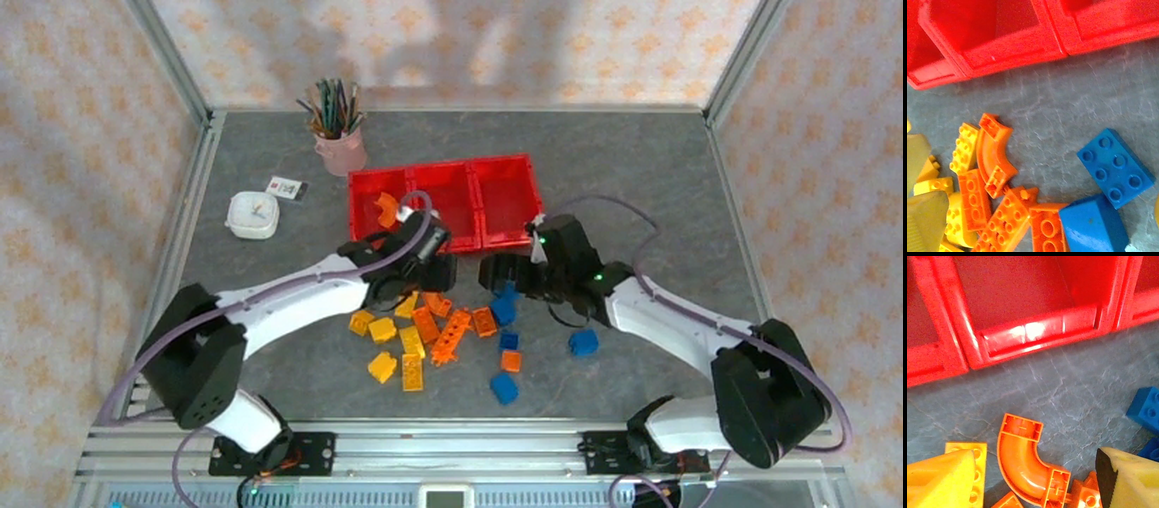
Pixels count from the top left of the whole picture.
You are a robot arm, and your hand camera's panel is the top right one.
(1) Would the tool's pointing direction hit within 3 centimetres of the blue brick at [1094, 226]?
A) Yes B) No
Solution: B) No
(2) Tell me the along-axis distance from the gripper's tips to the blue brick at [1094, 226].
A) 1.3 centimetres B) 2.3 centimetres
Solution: B) 2.3 centimetres
